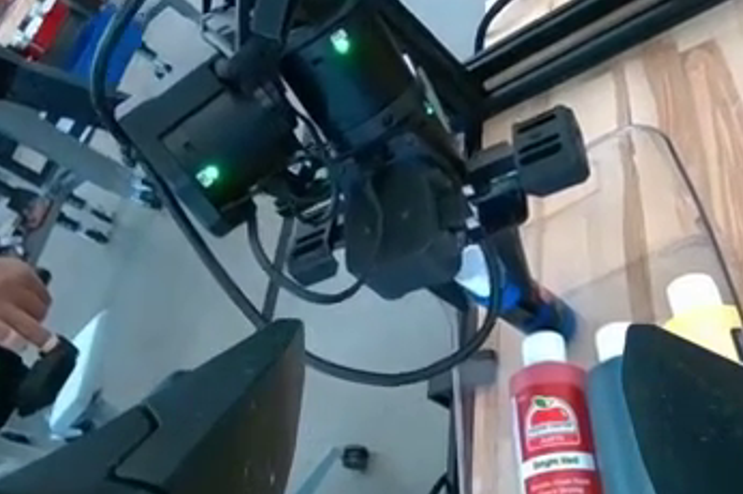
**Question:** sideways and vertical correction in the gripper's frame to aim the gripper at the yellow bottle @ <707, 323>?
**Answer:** right by 15.2 cm, down by 12.0 cm

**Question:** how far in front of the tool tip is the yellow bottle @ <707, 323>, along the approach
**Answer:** approximately 23.1 cm

